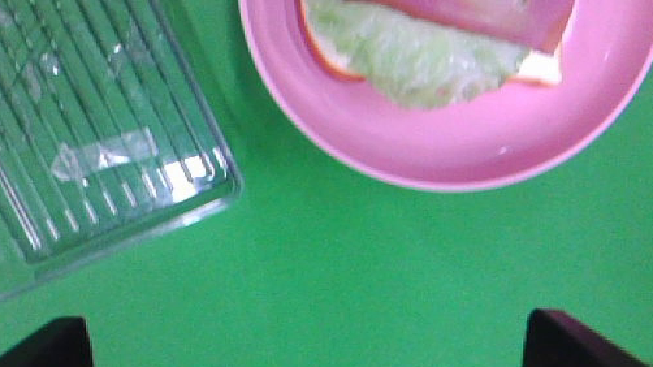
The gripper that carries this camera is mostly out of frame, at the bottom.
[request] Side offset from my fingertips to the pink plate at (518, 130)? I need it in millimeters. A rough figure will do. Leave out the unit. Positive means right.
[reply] 116
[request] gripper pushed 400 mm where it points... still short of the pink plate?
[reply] No.
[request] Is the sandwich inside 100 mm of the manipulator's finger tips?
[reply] No.
